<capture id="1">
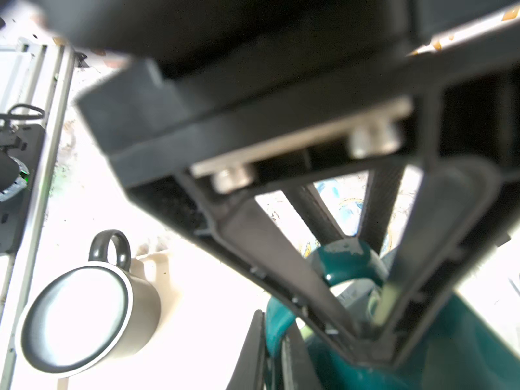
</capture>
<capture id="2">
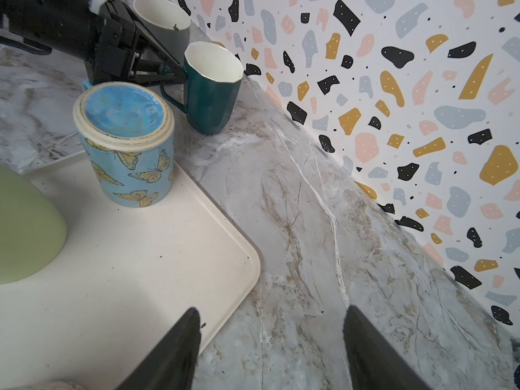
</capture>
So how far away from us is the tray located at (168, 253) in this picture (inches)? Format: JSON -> {"answer_in": 11.0}
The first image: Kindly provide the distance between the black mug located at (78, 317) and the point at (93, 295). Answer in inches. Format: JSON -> {"answer_in": 0.7}
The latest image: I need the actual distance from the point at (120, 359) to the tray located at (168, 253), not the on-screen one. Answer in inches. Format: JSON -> {"answer_in": 4.0}
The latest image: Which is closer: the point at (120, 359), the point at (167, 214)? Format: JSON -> {"answer": "point at (120, 359)"}
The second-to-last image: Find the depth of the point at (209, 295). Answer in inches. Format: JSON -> {"answer_in": 11.6}
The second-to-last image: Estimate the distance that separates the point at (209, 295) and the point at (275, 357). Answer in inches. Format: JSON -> {"answer_in": 9.6}
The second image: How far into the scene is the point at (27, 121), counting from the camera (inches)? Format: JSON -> {"answer_in": 12.0}
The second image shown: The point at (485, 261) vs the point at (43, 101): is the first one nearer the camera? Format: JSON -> {"answer": false}
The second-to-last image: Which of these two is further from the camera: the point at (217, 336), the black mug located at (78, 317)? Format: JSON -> {"answer": "point at (217, 336)"}
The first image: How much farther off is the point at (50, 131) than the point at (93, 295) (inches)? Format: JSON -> {"answer_in": 7.2}
